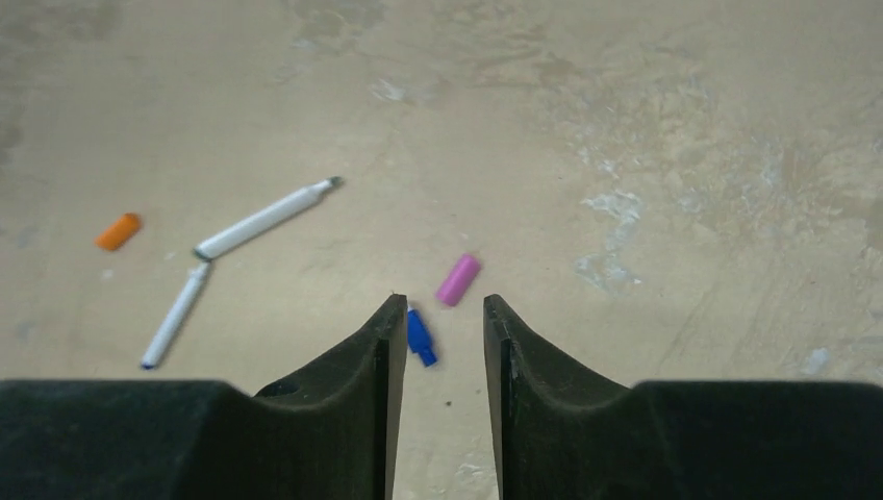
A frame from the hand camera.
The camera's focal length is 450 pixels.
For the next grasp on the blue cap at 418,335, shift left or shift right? left
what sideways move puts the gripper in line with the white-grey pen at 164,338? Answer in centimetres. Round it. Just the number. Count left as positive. +19
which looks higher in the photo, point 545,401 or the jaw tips the jaw tips
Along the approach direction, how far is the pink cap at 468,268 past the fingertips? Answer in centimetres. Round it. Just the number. 8
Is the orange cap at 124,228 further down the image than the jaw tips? no
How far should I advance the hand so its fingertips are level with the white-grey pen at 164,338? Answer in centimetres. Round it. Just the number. 6
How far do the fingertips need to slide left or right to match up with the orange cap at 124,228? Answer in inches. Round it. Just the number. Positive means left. +9
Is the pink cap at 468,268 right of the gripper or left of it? right
